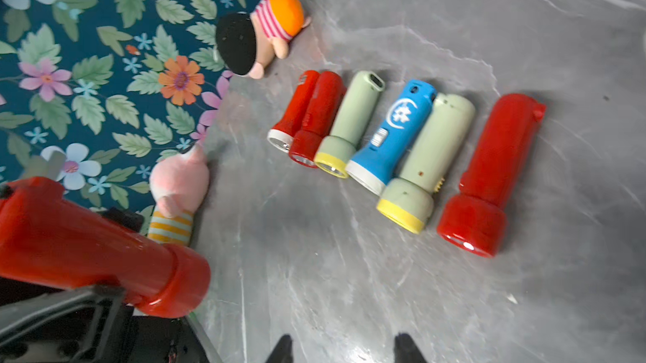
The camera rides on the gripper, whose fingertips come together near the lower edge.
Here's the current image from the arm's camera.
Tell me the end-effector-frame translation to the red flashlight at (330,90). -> Left 1.1 cm; up 3.1 cm; forward 32.5 cm
